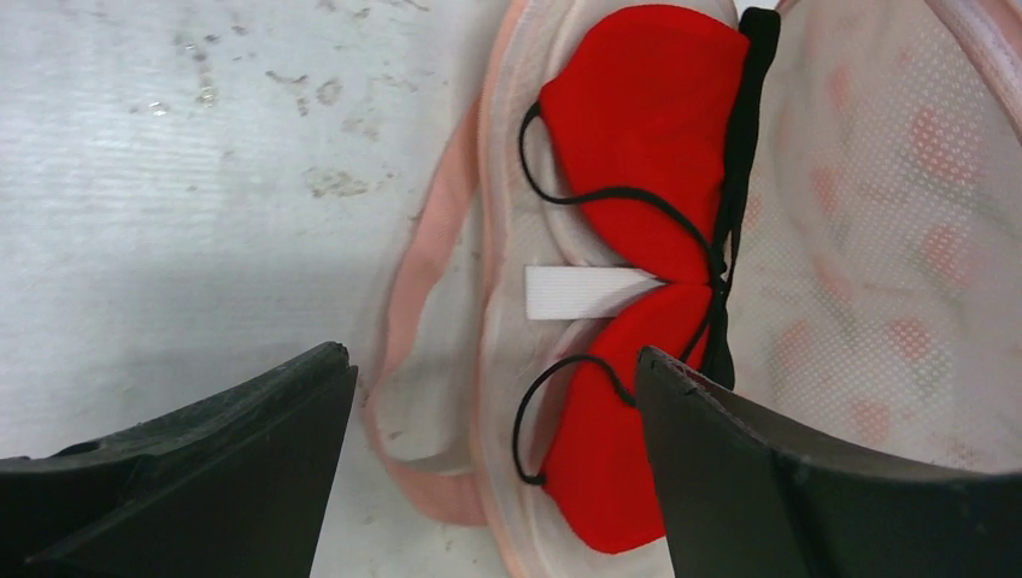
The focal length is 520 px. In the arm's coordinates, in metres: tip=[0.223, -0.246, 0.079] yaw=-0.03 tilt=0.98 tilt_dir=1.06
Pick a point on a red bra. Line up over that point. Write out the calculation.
Red bra: pixel (647, 108)
Spot straight below the gripper: (398, 329)
Error right in the picture ≈ 0.104 m
Error up in the picture ≈ 0.095 m
Picture right, in the arm's axes = (cos(yaw), sin(yaw)) = (cos(-0.03), sin(-0.03)) = (1.000, -0.030)
Picture up, in the arm's axes = (-sin(yaw), cos(yaw)) = (0.030, 1.000)
Move = error right × picture right + error up × picture up = 0.104 × (1.000, -0.030) + 0.095 × (0.030, 1.000) = (0.107, 0.092) m
Target = tip + move = (0.223, -0.246) + (0.107, 0.092) = (0.330, -0.154) m
Length of the move = √(0.107² + 0.092²) = 0.141 m
Lined up before moving (within 0.02 m)? 0.141 ≥ 0.02, so no
